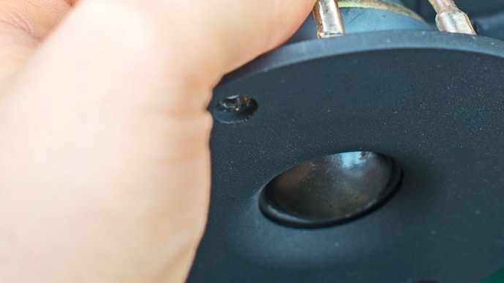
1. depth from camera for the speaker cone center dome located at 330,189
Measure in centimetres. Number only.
21
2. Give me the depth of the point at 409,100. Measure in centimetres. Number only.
18
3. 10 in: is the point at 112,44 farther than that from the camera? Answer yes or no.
no
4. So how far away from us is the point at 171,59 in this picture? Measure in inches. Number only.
6
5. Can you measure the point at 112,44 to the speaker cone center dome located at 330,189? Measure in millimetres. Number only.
63
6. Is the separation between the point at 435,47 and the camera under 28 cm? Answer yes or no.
yes
